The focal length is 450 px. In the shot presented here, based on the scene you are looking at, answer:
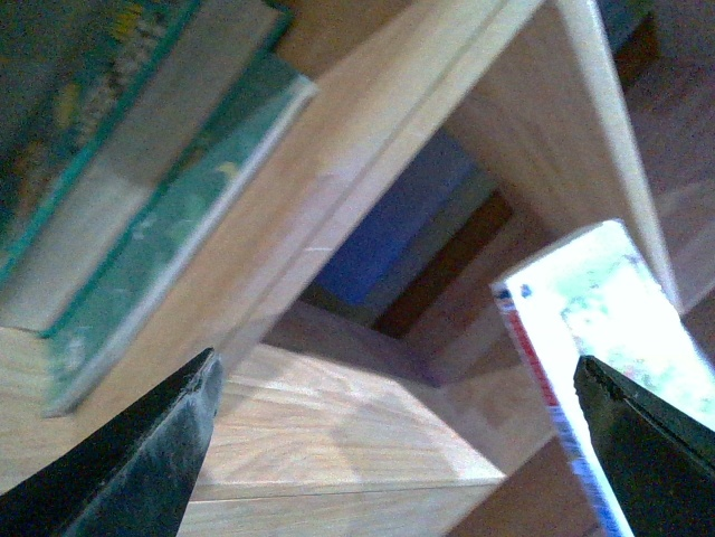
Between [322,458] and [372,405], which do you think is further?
[372,405]

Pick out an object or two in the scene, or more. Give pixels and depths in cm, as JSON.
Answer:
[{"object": "cubby floor", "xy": [325, 437], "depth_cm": 41.5}]

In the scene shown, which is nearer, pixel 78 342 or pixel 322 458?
pixel 78 342

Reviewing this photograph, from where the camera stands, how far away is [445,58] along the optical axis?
18.2 cm

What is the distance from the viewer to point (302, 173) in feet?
0.66

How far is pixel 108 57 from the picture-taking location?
28.8 cm

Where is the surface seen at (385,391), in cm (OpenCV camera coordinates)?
(3.9, 15.7, 60.4)

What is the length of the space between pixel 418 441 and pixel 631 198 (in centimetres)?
36.5

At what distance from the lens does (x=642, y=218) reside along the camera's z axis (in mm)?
350

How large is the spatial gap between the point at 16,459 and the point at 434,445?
45.8 cm

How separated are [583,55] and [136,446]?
0.800 ft

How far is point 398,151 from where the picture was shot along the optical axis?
197 mm

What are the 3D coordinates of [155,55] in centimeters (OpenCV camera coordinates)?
(-10.9, -11.9, 24.0)

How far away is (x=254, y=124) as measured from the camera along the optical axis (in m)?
0.23

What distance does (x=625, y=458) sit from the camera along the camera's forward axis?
8.5 centimetres

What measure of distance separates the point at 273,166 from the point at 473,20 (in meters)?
0.11

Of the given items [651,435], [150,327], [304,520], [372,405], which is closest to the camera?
[651,435]

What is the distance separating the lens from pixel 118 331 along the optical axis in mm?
246
